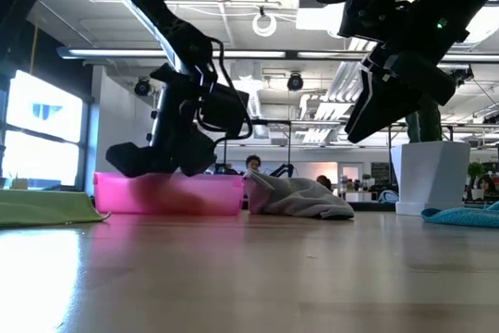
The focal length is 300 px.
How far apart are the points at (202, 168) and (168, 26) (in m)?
0.221
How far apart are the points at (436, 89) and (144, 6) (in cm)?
42.3
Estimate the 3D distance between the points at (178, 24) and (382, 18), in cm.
30.7
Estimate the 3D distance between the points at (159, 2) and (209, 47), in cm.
9.9
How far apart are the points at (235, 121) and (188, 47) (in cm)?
12.6
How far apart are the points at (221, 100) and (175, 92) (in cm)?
6.7
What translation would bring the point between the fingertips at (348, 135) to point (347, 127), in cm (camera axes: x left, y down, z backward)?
-0.2, -1.2, -1.4
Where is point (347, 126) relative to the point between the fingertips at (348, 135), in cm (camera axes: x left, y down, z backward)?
-0.2, -1.3, -1.3
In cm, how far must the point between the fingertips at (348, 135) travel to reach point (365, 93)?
5.3
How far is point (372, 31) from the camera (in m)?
0.290
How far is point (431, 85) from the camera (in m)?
0.237
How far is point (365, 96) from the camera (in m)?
0.357
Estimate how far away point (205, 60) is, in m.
0.449
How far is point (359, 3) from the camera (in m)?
0.267
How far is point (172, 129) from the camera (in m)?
0.464
